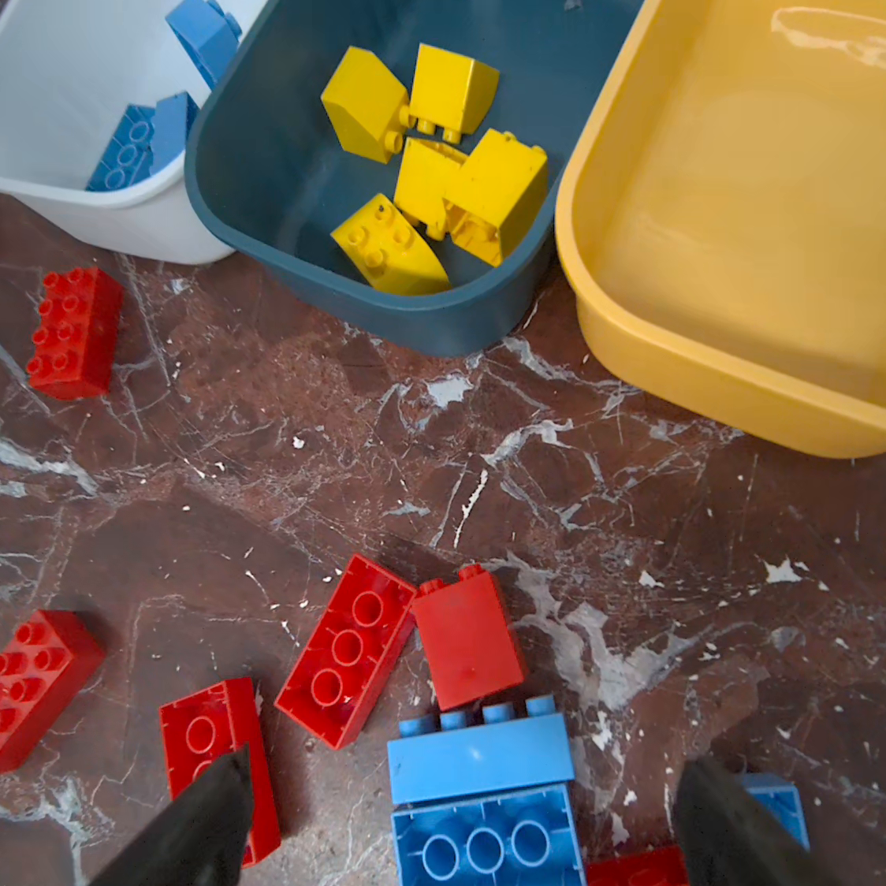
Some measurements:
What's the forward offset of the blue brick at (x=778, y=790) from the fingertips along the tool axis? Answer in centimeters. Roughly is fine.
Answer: 5 centimeters
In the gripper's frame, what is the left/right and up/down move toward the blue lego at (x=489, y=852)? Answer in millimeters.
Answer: 13 millimeters right, 107 millimeters down
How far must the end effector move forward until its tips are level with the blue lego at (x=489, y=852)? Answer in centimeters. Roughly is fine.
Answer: 5 centimeters
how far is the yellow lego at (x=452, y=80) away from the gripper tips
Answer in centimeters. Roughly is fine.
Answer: 28 centimeters
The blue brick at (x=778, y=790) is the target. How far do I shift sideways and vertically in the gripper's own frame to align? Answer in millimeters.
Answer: 105 millimeters right, 73 millimeters down
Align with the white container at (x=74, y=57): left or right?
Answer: Left
